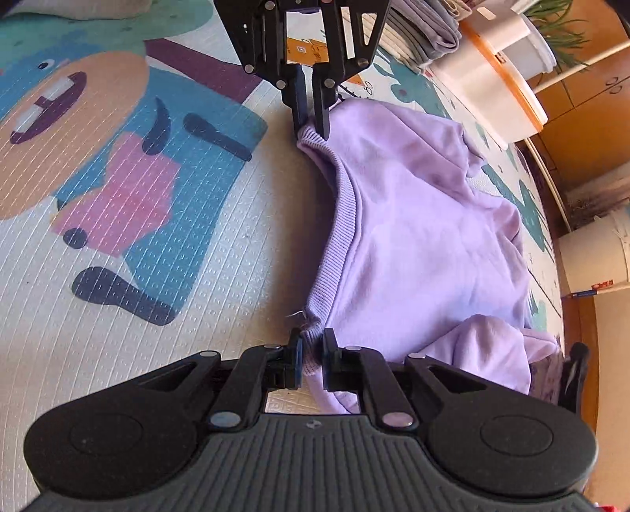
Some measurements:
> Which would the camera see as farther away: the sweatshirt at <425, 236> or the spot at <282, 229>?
The sweatshirt at <425, 236>
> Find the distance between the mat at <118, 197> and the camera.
142 mm
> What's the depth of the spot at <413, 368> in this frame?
80 mm
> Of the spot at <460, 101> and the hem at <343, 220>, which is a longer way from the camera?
The spot at <460, 101>
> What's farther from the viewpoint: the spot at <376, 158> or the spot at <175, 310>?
The spot at <376, 158>
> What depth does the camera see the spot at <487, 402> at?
56 mm
